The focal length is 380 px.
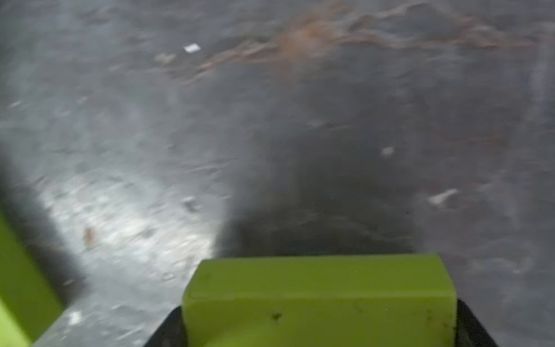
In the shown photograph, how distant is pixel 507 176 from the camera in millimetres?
97

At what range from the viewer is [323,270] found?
0.09 metres

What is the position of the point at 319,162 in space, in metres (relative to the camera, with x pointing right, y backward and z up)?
(0.012, -0.103, 0.004)

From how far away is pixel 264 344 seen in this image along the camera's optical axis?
0.298 feet

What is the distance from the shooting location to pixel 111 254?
11.8 cm

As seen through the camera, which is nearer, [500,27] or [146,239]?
[500,27]

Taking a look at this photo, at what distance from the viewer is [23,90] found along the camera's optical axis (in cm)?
10.8

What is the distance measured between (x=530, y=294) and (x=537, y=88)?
5.5 centimetres

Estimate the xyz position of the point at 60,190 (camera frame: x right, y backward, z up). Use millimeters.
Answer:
(-60, -114, -3)

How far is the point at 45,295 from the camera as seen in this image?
120mm

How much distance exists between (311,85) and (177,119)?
0.124ft

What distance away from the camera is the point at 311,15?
3.67 inches

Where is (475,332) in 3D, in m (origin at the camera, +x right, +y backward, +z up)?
(0.043, -0.081, -0.031)

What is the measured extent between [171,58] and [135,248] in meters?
0.05

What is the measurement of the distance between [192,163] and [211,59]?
0.03 metres

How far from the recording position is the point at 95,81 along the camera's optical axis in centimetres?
10.5

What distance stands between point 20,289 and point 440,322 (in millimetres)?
109

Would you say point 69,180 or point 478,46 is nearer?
point 478,46

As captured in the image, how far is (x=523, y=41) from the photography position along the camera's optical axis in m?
0.09

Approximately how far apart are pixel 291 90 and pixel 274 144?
0.01 m
